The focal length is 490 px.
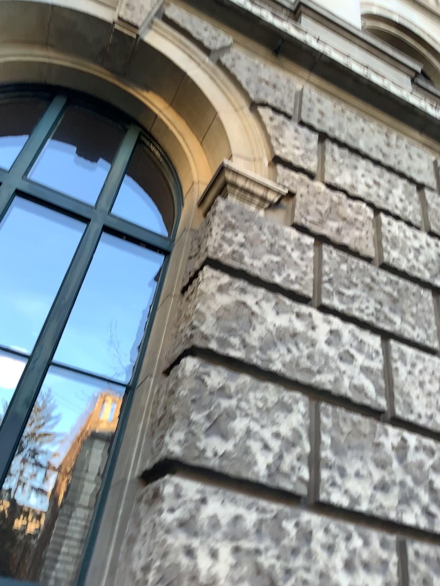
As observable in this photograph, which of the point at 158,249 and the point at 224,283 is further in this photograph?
the point at 158,249

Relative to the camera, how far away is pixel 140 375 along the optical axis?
2592mm

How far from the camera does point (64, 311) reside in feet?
8.54

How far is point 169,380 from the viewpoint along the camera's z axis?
6.98 feet

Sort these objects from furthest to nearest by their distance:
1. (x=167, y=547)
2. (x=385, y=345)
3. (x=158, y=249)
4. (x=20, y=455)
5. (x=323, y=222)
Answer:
(x=158, y=249) → (x=323, y=222) → (x=385, y=345) → (x=20, y=455) → (x=167, y=547)

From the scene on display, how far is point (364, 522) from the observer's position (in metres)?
2.07

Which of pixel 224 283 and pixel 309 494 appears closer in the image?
pixel 309 494

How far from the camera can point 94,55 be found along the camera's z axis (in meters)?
3.36

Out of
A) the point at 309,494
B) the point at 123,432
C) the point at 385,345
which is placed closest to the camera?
the point at 309,494

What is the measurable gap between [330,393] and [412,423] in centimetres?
50

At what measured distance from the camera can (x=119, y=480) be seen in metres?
2.22

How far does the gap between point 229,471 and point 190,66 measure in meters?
2.70

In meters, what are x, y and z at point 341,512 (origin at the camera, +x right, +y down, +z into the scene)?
(0.52, 0.95, 2.06)

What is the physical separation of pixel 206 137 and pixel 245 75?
0.57m

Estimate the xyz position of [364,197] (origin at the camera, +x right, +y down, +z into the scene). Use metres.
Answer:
(0.99, -0.62, 3.32)

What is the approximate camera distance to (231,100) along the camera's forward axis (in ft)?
10.9

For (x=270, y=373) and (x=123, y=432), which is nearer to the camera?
(x=270, y=373)

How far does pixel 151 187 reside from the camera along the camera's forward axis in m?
4.46

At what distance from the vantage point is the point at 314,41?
12.6ft

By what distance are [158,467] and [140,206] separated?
3311 millimetres

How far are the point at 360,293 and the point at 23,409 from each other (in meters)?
1.89

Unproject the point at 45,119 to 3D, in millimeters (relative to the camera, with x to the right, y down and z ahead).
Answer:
(-1116, -1083, 3131)

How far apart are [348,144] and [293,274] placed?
148 cm
